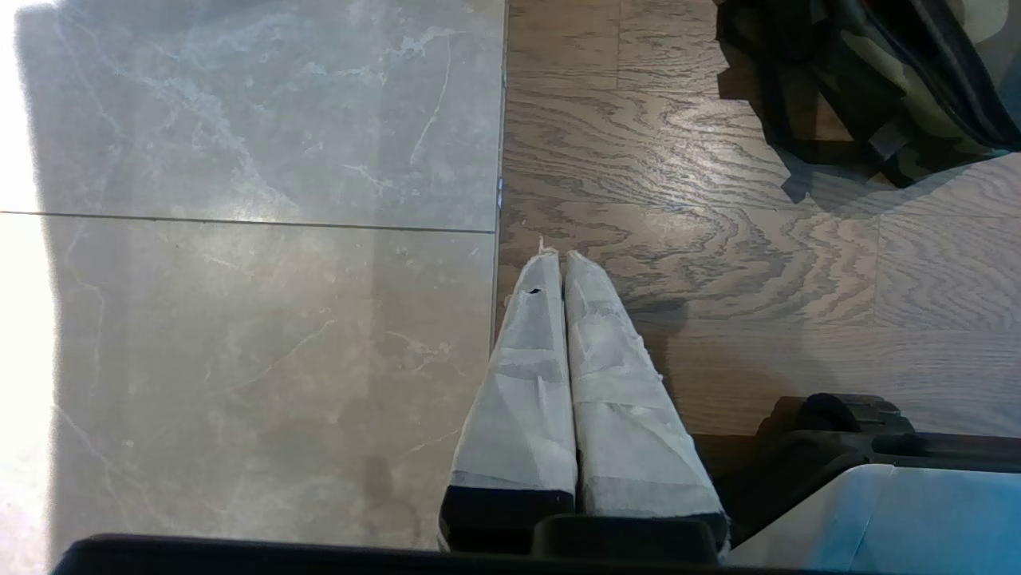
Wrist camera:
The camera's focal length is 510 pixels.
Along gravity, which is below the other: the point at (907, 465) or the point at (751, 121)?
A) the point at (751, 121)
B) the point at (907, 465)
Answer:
A
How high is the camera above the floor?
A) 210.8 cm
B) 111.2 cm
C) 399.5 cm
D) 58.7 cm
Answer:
D
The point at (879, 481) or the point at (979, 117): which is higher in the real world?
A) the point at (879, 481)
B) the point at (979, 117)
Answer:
A
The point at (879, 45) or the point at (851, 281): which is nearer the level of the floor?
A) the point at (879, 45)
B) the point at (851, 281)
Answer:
B
